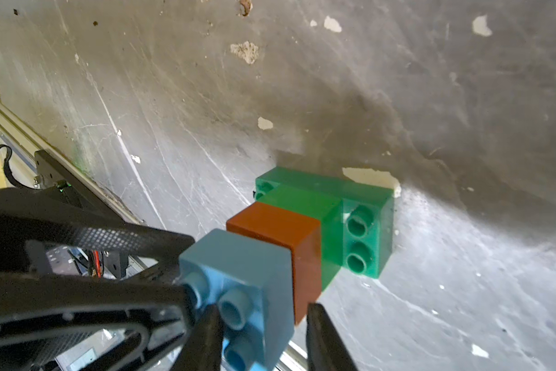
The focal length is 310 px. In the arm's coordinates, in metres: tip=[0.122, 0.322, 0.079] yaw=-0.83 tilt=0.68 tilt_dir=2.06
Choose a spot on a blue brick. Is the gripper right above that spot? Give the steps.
Blue brick: pixel (235, 270)
Going straight down, the gripper lands at: (260, 320)
Offset right in the image ≈ -0.008 m
Offset up in the image ≈ 0.014 m
Image right, in the arm's axes = (cos(yaw), sin(yaw)) = (cos(-0.83), sin(-0.83)) = (0.675, -0.738)
Image up, in the arm's axes = (-sin(yaw), cos(yaw)) = (0.738, 0.675)
Move = offset right × image right + offset up × image up = -0.008 × (0.675, -0.738) + 0.014 × (0.738, 0.675) = (0.005, 0.015) m
Target = tip + move = (0.122, 0.322) + (0.005, 0.015) = (0.127, 0.337) m
Length of the move = √(0.005² + 0.015²) = 0.016 m
Lined up (within 0.02 m)? 0.016 < 0.02, so yes
